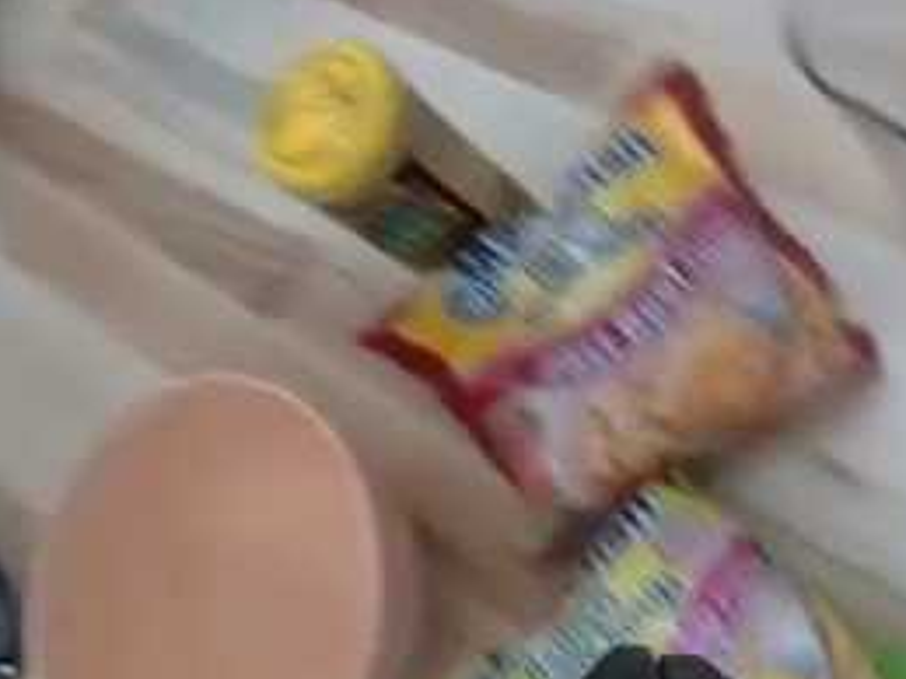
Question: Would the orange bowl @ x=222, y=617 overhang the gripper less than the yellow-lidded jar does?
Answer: No

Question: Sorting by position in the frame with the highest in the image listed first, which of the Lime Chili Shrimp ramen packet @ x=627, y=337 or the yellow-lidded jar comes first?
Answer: The yellow-lidded jar

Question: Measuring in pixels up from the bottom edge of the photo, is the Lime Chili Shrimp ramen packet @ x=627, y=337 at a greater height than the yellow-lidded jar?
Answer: No

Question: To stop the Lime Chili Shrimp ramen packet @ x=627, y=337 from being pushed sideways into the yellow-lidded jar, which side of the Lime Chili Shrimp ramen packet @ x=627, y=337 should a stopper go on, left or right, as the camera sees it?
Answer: Left

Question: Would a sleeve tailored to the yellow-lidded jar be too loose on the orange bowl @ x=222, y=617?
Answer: No

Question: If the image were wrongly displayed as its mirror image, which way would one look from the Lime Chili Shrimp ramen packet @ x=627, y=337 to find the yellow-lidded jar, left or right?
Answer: Right

